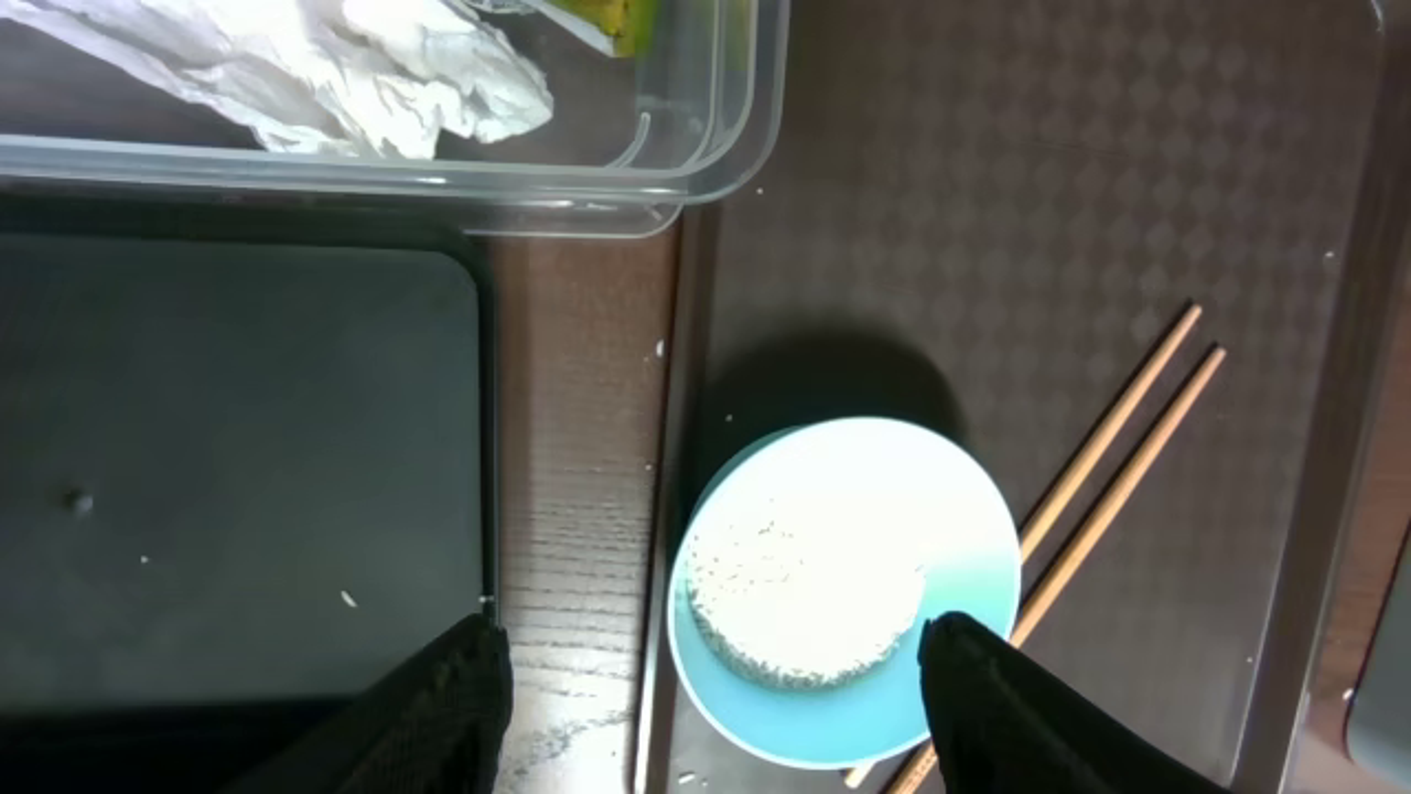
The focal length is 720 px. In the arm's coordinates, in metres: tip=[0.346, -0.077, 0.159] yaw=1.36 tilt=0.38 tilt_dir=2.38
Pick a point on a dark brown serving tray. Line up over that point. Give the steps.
Dark brown serving tray: pixel (1061, 166)
Going straight down, the gripper lands at: (612, 432)
Gap right in the picture ≈ 0.169 m
Gap up in the picture ≈ 0.099 m
Picture right, in the arm's axes = (cos(yaw), sin(yaw)) = (cos(1.36), sin(1.36)) = (0.209, 0.978)
Picture up, in the arm's axes = (-sin(yaw), cos(yaw)) = (-0.978, 0.209)
Move = gap right × picture right + gap up × picture up = 0.169 × (0.209, 0.978) + 0.099 × (-0.978, 0.209) = (-0.062, 0.186) m
Target = tip + move = (0.346, -0.077) + (-0.062, 0.186) = (0.284, 0.109) m
Distance to move = √((-0.062)² + 0.186²) = 0.196 m
Lined up before moving (within 0.02 m)? 0.196 ≥ 0.02, so no
